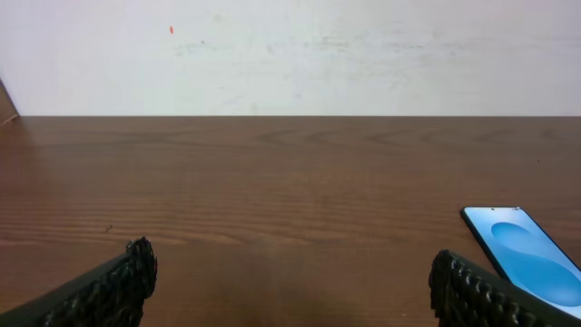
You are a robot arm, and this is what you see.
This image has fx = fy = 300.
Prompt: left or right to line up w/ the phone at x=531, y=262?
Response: Right

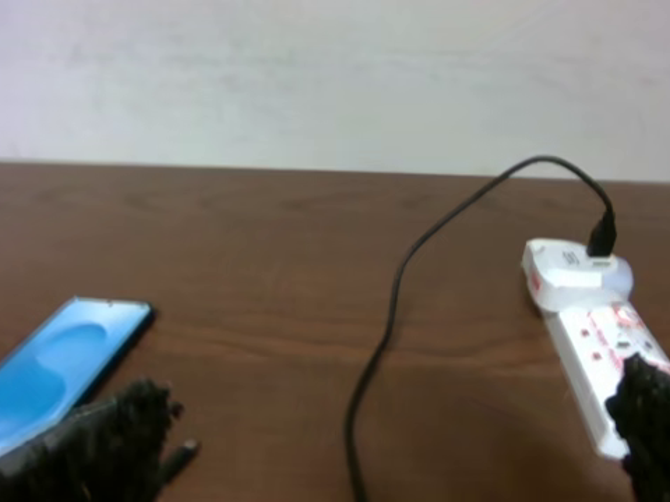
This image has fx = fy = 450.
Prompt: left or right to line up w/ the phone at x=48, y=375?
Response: Left

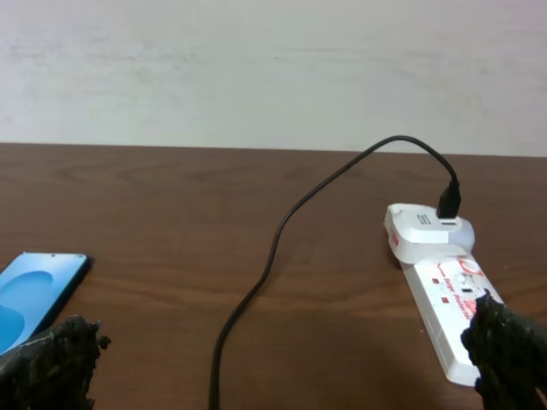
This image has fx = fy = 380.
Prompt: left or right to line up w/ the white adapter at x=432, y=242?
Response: Right

